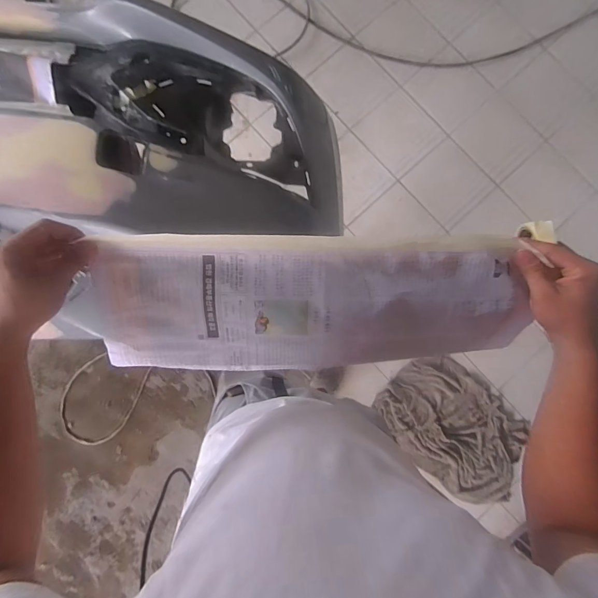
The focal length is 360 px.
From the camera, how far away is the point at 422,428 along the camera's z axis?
4.912 ft

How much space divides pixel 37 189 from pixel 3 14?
32.8 cm

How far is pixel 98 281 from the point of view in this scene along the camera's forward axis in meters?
0.414

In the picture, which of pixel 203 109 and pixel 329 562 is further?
pixel 203 109

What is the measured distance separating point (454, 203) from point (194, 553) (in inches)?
64.98

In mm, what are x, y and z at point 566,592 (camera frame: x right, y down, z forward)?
(183, 201, 249)

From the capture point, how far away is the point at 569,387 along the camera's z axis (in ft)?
1.310

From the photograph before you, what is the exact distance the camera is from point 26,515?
348 millimetres

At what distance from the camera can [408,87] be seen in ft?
5.383

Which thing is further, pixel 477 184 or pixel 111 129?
pixel 477 184

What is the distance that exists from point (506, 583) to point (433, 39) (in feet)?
6.743

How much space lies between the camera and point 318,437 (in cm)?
40.4

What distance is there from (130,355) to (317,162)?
1.886 ft

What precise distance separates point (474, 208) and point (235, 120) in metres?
1.121

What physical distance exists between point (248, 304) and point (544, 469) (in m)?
0.385

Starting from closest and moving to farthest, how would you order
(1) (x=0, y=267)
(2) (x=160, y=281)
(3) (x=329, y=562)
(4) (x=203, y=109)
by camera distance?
(3) (x=329, y=562) → (1) (x=0, y=267) → (2) (x=160, y=281) → (4) (x=203, y=109)

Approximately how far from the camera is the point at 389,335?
46.2cm

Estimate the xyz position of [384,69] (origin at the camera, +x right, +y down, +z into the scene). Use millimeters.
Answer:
(390, -1052, 1664)

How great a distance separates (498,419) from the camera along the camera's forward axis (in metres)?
1.513

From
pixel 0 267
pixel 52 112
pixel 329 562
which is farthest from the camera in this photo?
pixel 52 112

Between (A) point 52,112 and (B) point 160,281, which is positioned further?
(A) point 52,112

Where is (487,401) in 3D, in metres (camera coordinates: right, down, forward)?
(0.791, 0.432, 1.528)

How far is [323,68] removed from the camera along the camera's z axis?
1624mm
